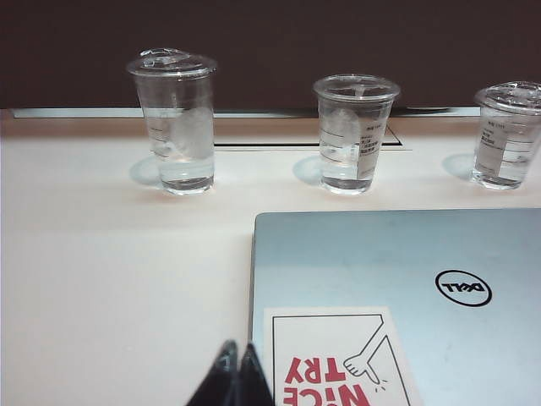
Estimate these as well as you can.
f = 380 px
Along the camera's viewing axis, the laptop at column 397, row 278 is 31.1 cm out.
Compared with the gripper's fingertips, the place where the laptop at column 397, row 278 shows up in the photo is higher.
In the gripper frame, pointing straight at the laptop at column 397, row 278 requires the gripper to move down.
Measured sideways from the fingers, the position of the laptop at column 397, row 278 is 10.5 cm to the right.
